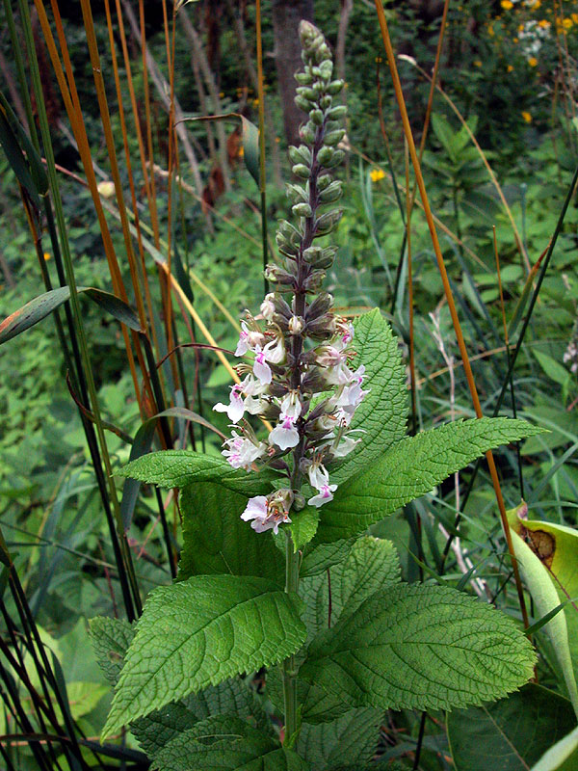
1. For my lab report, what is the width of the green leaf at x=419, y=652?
approximately 4.3 centimetres
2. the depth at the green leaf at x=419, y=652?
approximately 32.6 centimetres
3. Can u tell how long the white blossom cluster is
approximately 17.3 centimetres
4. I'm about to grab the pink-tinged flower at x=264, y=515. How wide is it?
approximately 1.2 centimetres
